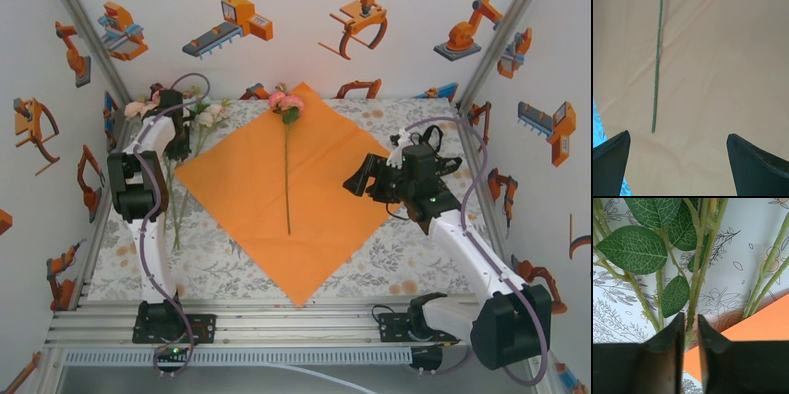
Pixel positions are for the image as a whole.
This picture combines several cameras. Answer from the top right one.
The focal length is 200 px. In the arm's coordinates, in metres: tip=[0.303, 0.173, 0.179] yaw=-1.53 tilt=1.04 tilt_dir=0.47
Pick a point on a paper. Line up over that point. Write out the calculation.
Paper: pixel (744, 67)
Where the gripper would land: (746, 128)
Gap right in the picture ≈ 0.001 m
Gap up in the picture ≈ 0.087 m
Picture right, in the arm's axes = (cos(yaw), sin(yaw)) = (cos(-1.53), sin(-1.53)) = (0.041, -0.999)
Picture up, in the arm's axes = (-sin(yaw), cos(yaw)) = (0.999, 0.041)
Move = gap right * picture right + gap up * picture up = 0.001 * (0.041, -0.999) + 0.087 * (0.999, 0.041) = (0.087, 0.003) m
Target = tip + move = (0.303, 0.173) + (0.087, 0.003) = (0.390, 0.176) m
Distance to move = sqrt(0.087^2 + 0.003^2) = 0.087 m
Already lined up (within 0.02 m)? 0.087 >= 0.02, so no
